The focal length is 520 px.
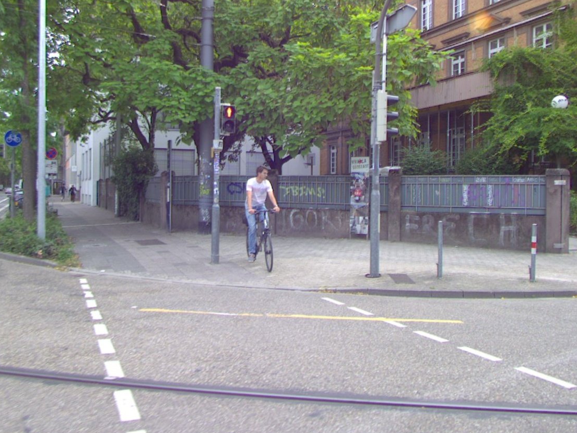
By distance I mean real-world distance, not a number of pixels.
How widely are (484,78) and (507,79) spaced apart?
2.17 meters

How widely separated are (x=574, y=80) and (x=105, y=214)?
2264 cm

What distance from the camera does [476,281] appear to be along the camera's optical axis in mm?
9060

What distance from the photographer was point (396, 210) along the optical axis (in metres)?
14.1

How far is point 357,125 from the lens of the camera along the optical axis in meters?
12.8

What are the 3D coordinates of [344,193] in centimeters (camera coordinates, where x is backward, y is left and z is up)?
(-1469, -153, 63)

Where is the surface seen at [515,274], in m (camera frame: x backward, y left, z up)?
(-10.00, -4.15, -1.01)

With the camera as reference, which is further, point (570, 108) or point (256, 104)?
point (570, 108)

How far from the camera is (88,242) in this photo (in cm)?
1400

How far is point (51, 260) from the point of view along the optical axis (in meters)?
10.5

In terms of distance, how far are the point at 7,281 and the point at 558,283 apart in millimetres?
9285

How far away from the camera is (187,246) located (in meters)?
12.8

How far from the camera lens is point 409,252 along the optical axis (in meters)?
12.0

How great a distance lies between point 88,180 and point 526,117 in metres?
31.4

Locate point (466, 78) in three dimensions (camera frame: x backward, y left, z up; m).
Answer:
(-26.14, -8.74, 6.60)

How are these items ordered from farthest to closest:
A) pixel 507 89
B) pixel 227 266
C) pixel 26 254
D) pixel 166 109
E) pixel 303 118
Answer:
pixel 507 89 → pixel 166 109 → pixel 303 118 → pixel 26 254 → pixel 227 266

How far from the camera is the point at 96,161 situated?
36.4 m

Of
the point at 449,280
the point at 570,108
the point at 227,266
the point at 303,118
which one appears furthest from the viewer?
the point at 570,108

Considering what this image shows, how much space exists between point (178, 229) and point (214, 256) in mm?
6512

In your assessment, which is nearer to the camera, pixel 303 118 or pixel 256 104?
pixel 303 118

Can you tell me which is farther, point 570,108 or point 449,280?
point 570,108

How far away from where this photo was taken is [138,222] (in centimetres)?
2002

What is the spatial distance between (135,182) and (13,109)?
265 inches
